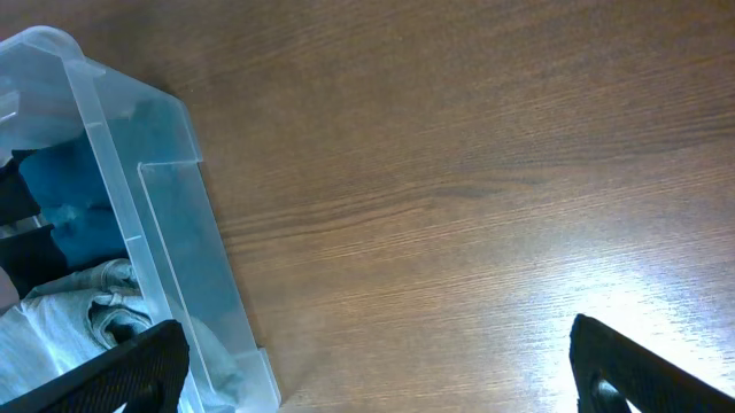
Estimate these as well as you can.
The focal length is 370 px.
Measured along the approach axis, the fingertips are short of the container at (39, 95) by 236 mm.
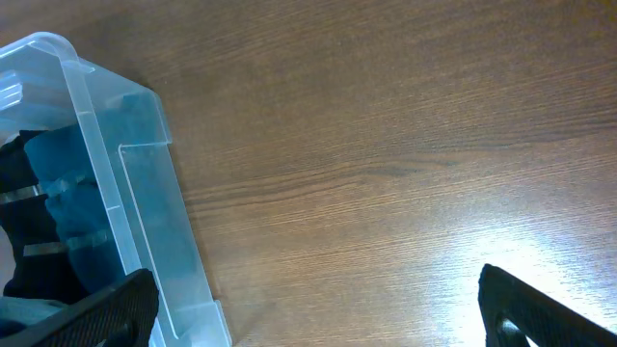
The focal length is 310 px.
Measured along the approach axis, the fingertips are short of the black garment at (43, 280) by 196 mm.
